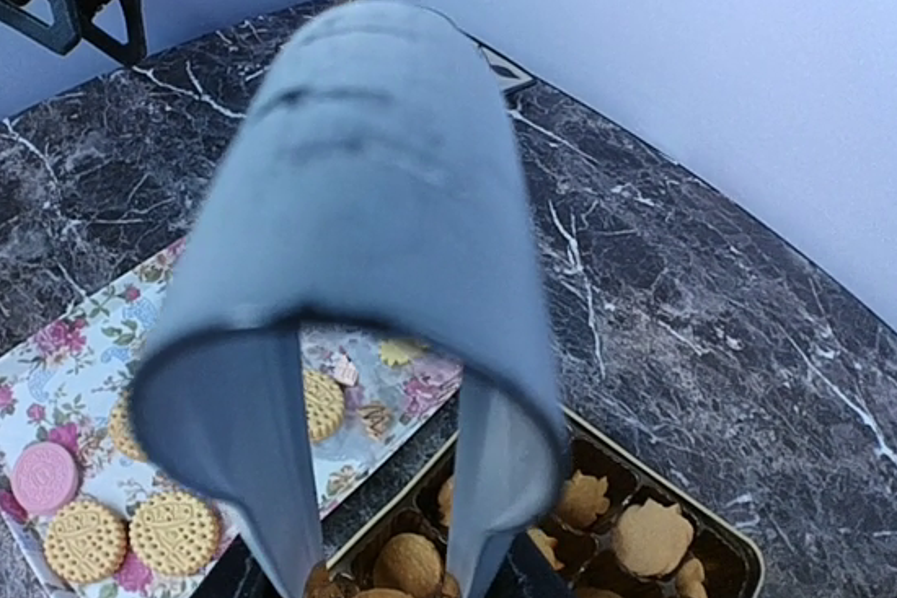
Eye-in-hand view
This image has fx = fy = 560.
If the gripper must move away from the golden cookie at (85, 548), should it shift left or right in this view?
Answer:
right
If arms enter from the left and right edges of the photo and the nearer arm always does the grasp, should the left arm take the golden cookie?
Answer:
yes
